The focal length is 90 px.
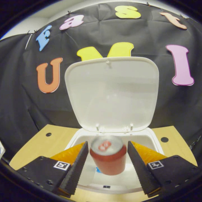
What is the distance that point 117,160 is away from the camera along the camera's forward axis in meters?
0.10

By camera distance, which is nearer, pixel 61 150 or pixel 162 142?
pixel 162 142

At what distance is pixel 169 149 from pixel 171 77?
48.2cm

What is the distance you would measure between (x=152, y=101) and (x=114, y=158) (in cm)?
14.8

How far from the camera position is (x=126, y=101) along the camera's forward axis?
184 mm

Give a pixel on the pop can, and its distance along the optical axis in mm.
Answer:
[108,155], 99 mm

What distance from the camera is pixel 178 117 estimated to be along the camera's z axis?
17.75 inches

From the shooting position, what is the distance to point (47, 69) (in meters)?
0.60

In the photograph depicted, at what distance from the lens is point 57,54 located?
1.781 feet

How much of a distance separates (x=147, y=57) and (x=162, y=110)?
15.16 inches

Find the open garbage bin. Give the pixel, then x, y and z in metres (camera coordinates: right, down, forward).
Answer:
[152,140], at (0.122, 0.109, 0.169)

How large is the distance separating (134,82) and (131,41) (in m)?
0.44

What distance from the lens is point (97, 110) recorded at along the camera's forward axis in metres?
0.21

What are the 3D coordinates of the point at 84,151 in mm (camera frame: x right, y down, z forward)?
(-26, 84, 112)

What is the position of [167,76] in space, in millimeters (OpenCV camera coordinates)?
(369, -160, 388)

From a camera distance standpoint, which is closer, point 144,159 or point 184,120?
point 144,159

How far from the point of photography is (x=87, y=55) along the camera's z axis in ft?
1.61

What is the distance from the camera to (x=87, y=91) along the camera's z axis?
0.19 meters

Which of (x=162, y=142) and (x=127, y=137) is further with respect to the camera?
(x=162, y=142)
